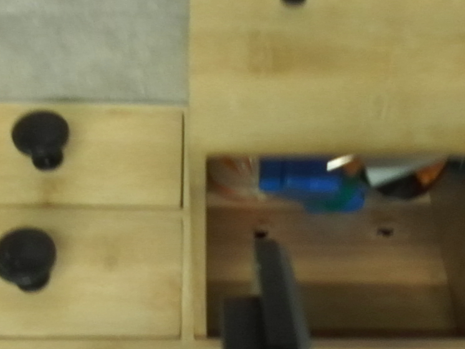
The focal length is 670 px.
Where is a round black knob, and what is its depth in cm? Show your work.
Pixel: (25, 250)
Endpoints: (14, 283), (33, 228)
Size in the image = sqrt((33 - 14)^2 + (283 - 228)^2) = 58 px
Real size ≈ 3.0 cm
Distance = focal length * real size / size in the image = 670 * 3.0 / 58 = 34.7 cm
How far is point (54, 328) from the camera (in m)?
0.334
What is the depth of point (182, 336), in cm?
33.6
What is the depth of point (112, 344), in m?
0.333
